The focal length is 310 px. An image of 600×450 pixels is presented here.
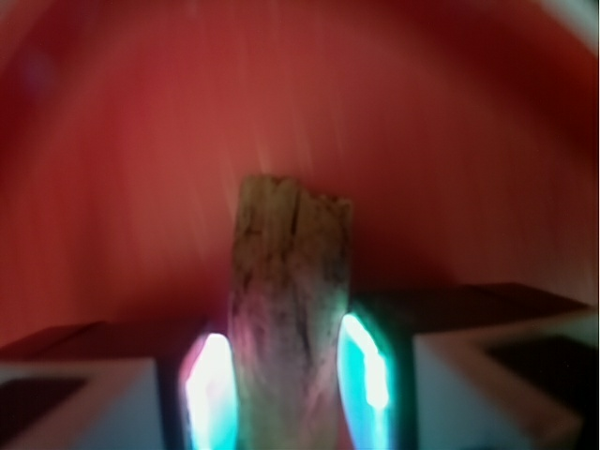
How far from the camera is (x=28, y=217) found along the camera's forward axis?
84 mm

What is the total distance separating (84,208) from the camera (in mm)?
84

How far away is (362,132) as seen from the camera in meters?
0.08

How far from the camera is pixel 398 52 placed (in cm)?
7.8

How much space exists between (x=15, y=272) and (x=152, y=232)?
0.05 meters

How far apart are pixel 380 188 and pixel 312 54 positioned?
0.128ft

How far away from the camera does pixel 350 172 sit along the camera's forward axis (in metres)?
0.08

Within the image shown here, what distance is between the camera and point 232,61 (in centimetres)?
7.9

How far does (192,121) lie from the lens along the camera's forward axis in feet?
0.27

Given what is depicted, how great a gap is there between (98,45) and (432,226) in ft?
0.34

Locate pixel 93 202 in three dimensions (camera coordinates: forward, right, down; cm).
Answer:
(8.3, -5.3, -0.7)

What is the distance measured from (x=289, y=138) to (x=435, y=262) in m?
0.05

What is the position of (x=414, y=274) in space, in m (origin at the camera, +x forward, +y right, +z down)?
(0.081, 0.034, 0.012)

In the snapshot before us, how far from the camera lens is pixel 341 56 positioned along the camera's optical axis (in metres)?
0.08

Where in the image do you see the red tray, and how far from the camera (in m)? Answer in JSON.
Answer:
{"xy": [112, 141], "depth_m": 0.082}

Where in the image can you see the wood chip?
[292, 273]
